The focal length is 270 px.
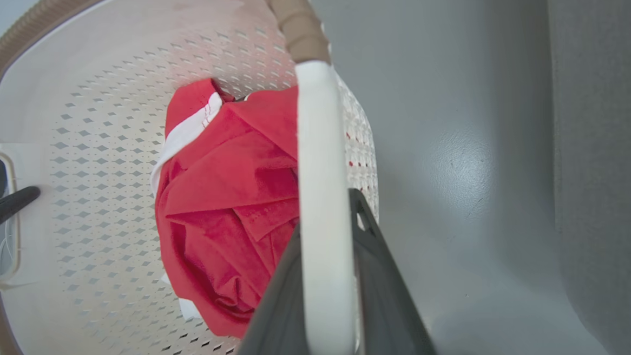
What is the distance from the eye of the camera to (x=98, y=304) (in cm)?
22.9

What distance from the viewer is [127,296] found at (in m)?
0.242

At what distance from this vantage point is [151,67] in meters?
0.195

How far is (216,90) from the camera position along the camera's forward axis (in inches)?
8.19

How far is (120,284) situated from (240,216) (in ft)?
0.565

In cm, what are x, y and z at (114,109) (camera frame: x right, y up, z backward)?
(-17.2, 5.8, -22.7)

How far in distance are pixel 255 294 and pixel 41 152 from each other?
0.205 meters

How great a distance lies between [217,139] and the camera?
7.43 inches

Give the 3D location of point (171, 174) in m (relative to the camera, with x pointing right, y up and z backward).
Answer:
(-0.109, 0.002, -0.204)

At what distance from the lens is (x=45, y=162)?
212 millimetres

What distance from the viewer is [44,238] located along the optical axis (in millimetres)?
217

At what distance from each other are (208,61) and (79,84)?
3.86 inches

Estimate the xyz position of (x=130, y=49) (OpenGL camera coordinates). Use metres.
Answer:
(-0.123, 0.085, -0.174)

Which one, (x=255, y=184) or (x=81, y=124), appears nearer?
(x=255, y=184)

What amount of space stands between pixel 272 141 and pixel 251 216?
4.9cm

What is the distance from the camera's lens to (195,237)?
173mm

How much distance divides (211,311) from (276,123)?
0.135m

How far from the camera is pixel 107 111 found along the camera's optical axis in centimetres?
22.5

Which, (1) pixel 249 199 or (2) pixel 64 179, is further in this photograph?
(2) pixel 64 179

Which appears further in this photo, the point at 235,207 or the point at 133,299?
the point at 133,299

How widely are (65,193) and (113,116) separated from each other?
0.258 feet
